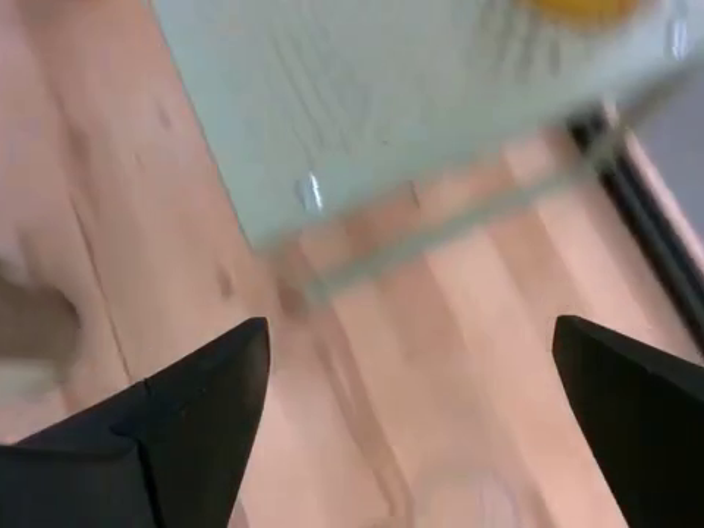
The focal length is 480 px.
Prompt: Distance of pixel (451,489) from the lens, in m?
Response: Approximately 0.306 m.

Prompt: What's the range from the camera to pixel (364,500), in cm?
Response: Its depth is about 30.9 cm.

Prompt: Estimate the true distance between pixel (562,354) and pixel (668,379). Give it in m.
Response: Straight line: 0.032 m.

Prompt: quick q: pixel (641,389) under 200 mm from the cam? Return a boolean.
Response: True

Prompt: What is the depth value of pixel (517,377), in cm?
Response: It's about 31.5 cm away.

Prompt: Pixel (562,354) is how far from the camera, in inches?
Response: Roughly 4.1 in from the viewpoint.

